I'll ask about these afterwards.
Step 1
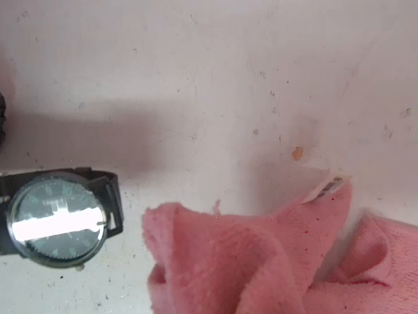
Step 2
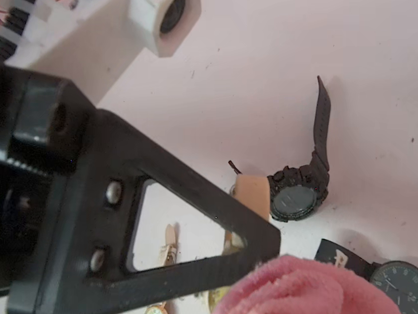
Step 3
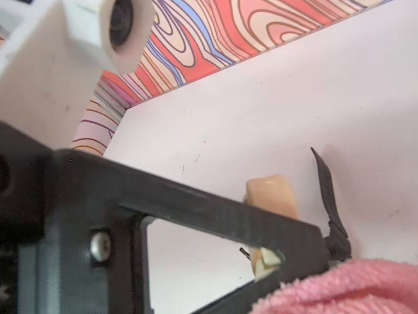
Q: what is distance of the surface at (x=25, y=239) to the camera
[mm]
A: 89 mm
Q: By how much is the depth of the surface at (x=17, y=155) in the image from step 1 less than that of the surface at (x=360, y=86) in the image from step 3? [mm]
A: 168 mm
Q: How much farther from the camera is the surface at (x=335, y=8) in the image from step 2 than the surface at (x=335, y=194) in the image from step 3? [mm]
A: 97 mm
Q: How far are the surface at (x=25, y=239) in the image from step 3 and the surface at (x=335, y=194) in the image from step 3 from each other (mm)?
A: 296 mm
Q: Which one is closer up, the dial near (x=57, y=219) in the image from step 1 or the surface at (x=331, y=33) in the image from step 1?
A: the dial near (x=57, y=219) in the image from step 1
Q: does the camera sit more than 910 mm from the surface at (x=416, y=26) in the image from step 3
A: no
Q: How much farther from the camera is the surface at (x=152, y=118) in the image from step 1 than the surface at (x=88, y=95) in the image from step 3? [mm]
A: 60 mm
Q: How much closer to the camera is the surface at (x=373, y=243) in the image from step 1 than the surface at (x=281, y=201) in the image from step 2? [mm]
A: 106 mm
